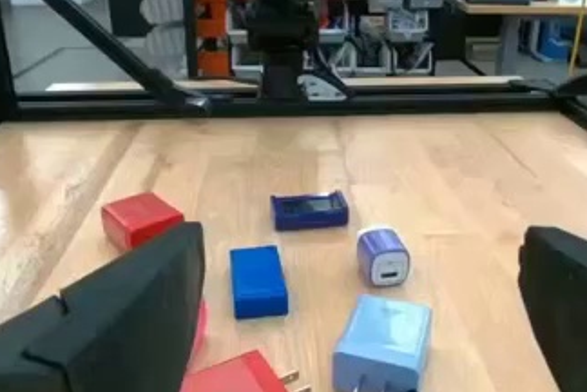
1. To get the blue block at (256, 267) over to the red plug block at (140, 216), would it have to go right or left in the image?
Left
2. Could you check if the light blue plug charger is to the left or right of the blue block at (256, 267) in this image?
Right
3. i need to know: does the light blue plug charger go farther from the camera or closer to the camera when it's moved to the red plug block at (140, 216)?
Farther
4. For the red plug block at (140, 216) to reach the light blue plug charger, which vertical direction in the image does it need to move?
Down
